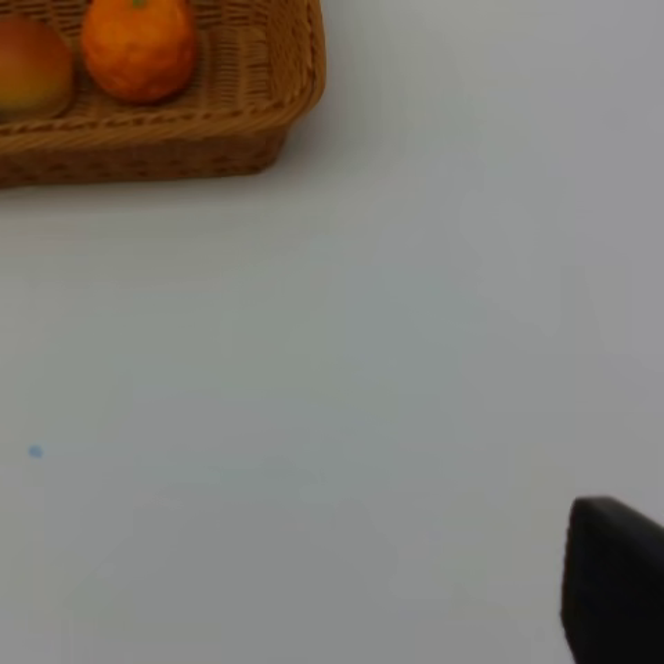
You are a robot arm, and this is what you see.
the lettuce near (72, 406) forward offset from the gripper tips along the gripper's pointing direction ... No lettuce in view
